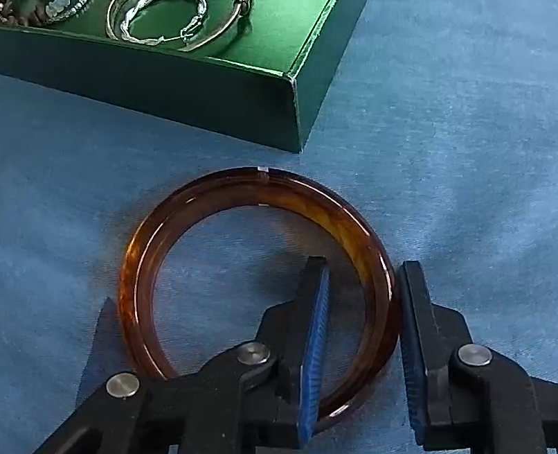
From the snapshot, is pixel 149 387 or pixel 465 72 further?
pixel 465 72

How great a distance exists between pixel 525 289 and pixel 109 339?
0.12 metres

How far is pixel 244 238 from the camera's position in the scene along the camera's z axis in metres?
0.12

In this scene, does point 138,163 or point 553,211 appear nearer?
point 553,211

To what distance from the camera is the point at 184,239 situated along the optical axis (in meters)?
0.12

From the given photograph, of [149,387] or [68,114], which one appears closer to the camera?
[149,387]

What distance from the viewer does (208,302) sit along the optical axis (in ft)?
0.38

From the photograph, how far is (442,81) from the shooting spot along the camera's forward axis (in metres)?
0.14

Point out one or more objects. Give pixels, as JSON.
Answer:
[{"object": "amber bangle", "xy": [187, 224]}]

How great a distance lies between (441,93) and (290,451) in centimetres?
12.3

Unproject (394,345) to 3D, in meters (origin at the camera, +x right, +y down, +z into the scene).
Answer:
(0.028, 0.031, 0.103)

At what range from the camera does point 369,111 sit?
135 mm

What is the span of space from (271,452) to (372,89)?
0.387 ft

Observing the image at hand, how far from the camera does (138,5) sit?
0.543 feet

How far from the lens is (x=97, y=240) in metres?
0.13

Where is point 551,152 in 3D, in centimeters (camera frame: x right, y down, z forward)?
(9.2, -2.3, 12.2)

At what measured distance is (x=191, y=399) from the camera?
0.07 m

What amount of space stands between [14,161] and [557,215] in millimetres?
197
